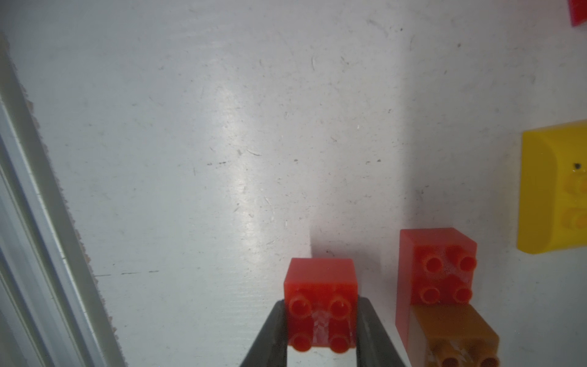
**Question:** Is the brown brick @ 455,330 more distant from the camera than 200 millimetres?
**Answer:** no

**Question:** Tell me the distance between the brown brick @ 455,330 and the small red brick @ 320,286.
**Answer:** approximately 63 millimetres

**Question:** How far does the camera sit from the small red brick @ 320,286?
**Answer:** approximately 83 millimetres

**Question:** i need the depth for the surface at 539,113
**Answer:** approximately 105 millimetres

**Question:** Could you estimate how far the surface at 413,213 is from the camera?
**Answer:** approximately 118 millimetres

**Question:** How far away does the surface at 341,116 sit from the point where this was shot?
**Answer:** approximately 107 millimetres

